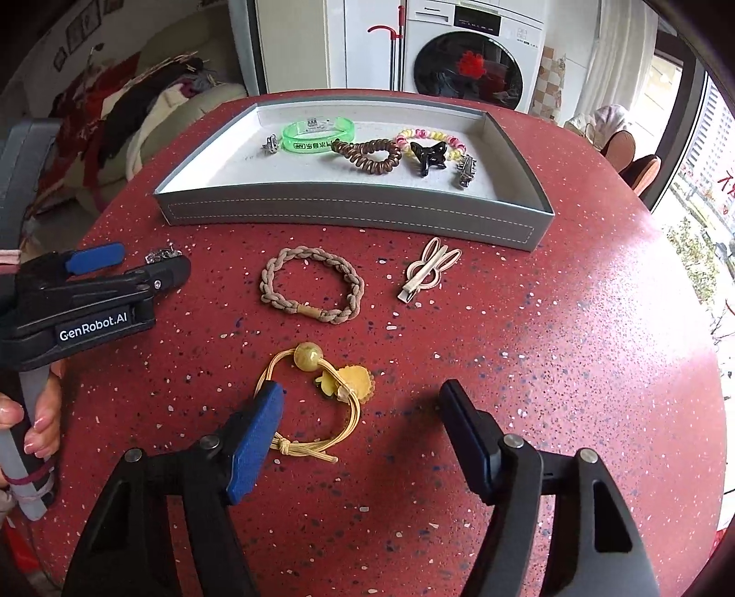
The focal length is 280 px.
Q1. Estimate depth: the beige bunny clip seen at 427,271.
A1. approximately 15.7 centimetres

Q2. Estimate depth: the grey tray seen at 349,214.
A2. approximately 17.2 centimetres

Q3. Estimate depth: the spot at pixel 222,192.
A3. approximately 16.1 centimetres

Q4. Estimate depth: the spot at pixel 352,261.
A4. approximately 16.7 centimetres

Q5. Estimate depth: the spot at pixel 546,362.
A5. approximately 13.0 centimetres

